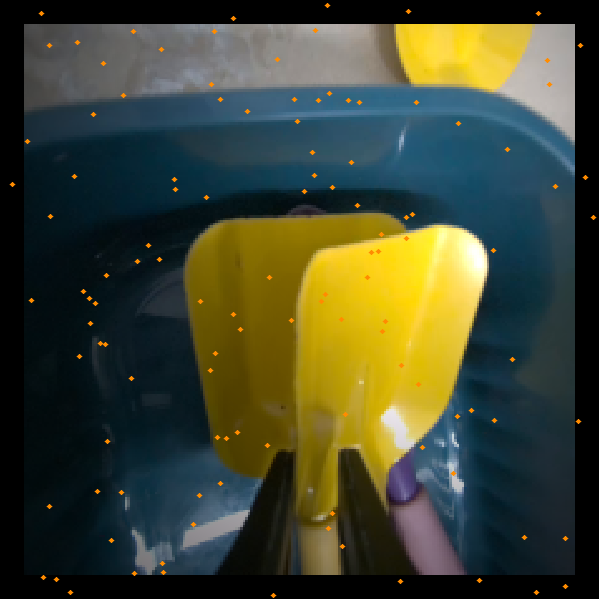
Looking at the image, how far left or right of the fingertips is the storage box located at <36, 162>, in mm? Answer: Left 49 mm
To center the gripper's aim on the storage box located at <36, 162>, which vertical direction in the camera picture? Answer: Up
